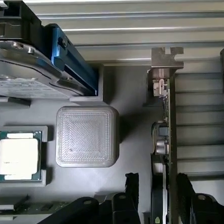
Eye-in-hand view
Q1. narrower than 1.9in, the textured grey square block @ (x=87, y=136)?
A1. yes

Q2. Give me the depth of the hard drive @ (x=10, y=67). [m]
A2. The hard drive @ (x=10, y=67) sits about 0.106m away.

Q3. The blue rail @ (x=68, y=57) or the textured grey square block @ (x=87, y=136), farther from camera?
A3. That would be the blue rail.

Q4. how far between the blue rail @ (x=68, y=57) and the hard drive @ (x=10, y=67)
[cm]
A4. roughly 3.2cm

